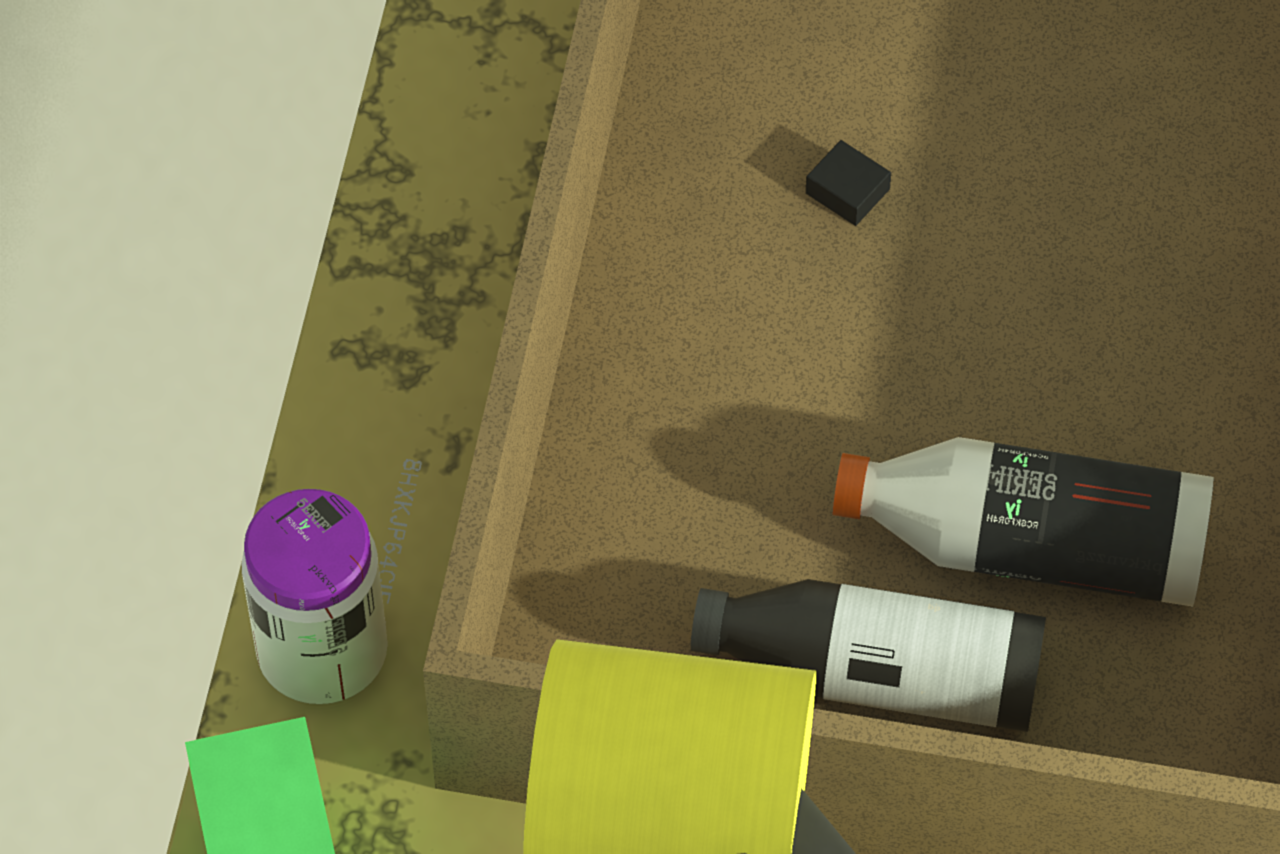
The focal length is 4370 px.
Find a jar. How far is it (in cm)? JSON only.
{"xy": [314, 596], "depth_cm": 196.4}
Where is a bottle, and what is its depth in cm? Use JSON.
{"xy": [884, 648], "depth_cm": 200.8}
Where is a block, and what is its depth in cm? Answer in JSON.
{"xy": [848, 182], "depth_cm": 217.9}
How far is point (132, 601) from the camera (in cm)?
283.7
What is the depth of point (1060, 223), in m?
2.19
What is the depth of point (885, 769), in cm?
192.9
